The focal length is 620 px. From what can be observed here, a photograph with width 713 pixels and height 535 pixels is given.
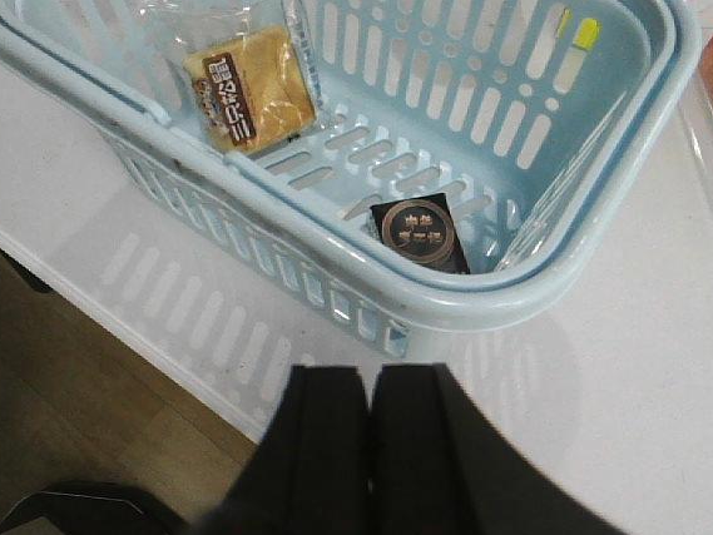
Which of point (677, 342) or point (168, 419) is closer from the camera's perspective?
point (677, 342)

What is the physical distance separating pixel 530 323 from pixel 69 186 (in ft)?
1.12

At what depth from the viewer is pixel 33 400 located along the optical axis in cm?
114.3

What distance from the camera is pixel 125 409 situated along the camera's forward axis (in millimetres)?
1140

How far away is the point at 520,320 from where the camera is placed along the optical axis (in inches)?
9.27

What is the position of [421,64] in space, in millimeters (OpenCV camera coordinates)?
(45, -141, 423)

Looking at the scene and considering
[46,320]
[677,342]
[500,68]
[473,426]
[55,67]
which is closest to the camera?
[473,426]

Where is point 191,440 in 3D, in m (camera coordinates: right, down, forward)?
(-0.296, 0.309, 1.122)

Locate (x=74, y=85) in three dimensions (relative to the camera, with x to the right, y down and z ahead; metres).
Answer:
(-0.119, -0.077, 0.260)

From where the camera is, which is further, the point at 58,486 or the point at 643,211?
the point at 58,486

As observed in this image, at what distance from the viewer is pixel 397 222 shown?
1.341 feet

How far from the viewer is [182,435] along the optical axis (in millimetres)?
1125

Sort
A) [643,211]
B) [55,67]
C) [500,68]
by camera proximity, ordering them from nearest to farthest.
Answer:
1. [55,67]
2. [500,68]
3. [643,211]

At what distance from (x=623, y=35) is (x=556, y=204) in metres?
0.12

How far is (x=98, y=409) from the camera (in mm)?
1140

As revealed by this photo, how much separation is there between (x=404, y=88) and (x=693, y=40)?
206 mm

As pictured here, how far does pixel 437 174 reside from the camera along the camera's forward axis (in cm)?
46.1

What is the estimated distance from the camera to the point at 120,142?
0.882 ft

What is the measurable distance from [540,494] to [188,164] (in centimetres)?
20.6

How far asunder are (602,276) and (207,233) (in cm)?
27.8

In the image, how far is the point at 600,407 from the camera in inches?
15.64

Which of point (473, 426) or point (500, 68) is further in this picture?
point (500, 68)

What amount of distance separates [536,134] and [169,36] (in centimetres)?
25.3
